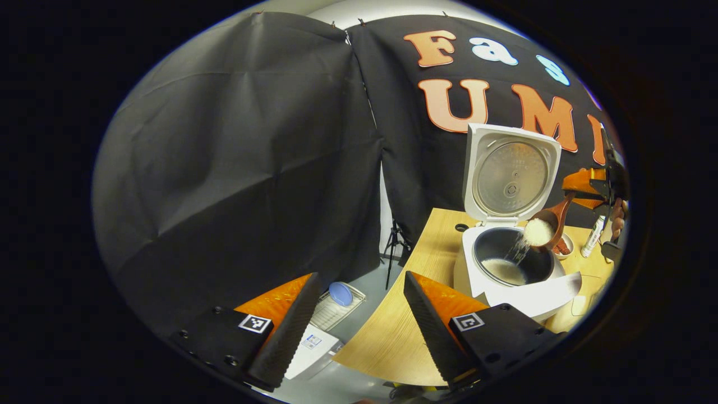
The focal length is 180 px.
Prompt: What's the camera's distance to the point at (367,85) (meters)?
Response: 0.747

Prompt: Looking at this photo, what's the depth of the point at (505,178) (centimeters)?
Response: 28.1

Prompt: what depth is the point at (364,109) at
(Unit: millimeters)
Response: 767

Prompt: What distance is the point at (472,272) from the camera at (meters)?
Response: 0.248

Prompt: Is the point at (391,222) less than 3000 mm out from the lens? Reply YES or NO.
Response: YES

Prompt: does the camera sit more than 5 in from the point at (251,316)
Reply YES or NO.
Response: NO

